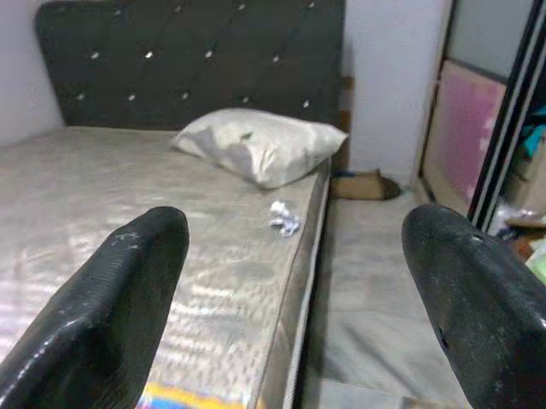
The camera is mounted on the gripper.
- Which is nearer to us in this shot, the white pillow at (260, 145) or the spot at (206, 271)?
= spot at (206, 271)
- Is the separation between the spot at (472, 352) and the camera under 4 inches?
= Yes.
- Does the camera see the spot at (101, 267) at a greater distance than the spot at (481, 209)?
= No.
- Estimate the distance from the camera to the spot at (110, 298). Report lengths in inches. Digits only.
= 2.4
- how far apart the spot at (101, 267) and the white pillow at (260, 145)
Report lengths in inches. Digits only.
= 38.9
